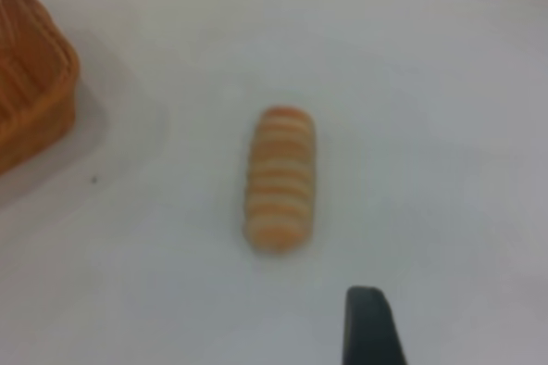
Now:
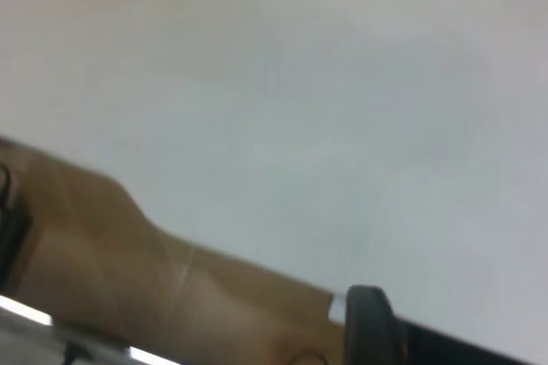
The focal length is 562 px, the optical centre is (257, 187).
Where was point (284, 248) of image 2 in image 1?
out of view
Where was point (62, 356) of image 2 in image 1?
out of view
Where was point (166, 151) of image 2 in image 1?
out of view
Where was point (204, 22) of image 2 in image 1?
[165, 300]
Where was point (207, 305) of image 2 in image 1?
out of view
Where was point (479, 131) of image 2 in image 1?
[420, 353]
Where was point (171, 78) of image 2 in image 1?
[142, 357]
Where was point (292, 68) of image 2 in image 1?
[248, 326]
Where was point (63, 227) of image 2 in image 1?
out of view
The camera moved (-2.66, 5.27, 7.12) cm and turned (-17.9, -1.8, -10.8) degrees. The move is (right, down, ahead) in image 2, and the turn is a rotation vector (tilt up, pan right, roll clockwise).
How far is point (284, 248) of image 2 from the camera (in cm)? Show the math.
Match in image 1: out of view, so can't triangulate
Depth by eye ≈ 39.2 cm
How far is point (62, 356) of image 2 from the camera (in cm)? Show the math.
Match in image 1: out of view, so can't triangulate
Depth by eye ≈ 64.8 cm
